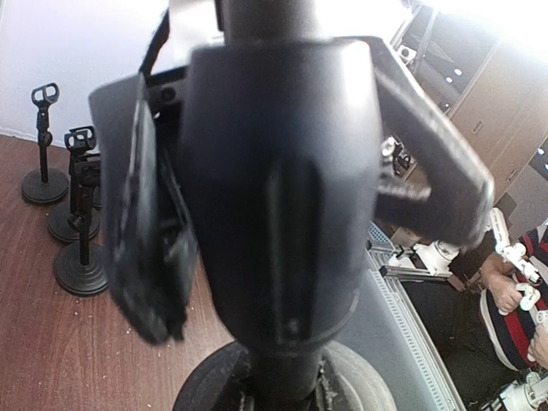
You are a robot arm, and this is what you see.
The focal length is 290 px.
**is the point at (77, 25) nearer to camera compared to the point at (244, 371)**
no

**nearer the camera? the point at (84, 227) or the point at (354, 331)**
the point at (84, 227)

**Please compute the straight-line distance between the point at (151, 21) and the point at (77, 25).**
0.192 m

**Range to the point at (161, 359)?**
0.381 m

